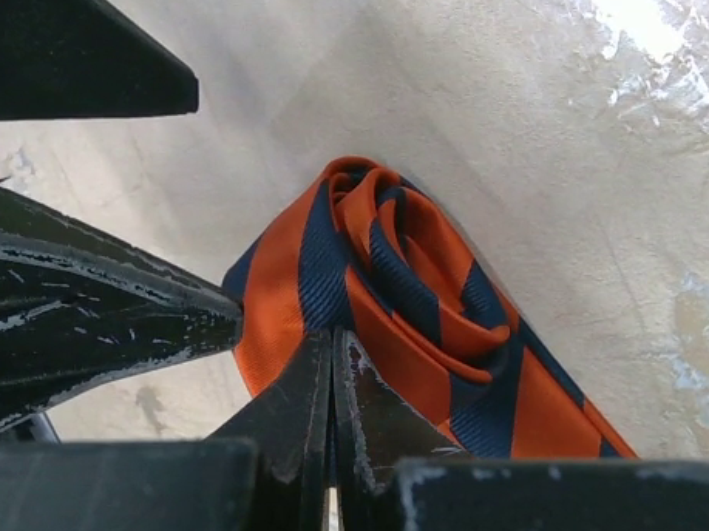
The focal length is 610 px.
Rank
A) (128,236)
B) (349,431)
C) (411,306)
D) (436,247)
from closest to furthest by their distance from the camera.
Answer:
(349,431) < (411,306) < (436,247) < (128,236)

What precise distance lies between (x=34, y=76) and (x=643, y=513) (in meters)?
0.175

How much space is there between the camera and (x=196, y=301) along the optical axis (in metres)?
0.113

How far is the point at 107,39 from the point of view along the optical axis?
6.23 inches

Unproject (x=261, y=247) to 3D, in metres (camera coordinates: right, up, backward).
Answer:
(-0.026, 0.005, -0.172)

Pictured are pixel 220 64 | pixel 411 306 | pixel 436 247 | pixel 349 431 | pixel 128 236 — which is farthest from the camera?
pixel 128 236

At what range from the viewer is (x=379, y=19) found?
0.194 metres

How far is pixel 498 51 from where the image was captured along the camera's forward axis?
17.7 centimetres

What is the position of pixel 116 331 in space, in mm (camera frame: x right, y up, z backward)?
(-44, -12, -111)

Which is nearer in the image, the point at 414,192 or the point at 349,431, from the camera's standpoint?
the point at 349,431

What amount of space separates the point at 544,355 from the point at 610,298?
0.024 metres

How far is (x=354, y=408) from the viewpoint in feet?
0.313

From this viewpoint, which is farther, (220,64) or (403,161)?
(220,64)

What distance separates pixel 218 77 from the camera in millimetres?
228

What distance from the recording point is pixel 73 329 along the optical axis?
10.6 centimetres

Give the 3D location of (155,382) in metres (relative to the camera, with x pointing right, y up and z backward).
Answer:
(-0.087, -0.051, -0.262)

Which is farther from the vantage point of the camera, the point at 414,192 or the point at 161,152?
the point at 161,152

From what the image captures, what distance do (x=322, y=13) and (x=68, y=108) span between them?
0.288 feet

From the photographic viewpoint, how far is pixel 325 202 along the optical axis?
15.8 centimetres

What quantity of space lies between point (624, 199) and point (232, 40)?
14.7 centimetres

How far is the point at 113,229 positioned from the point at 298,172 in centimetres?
10.2

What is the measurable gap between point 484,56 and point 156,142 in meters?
0.138

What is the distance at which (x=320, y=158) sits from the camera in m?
0.209
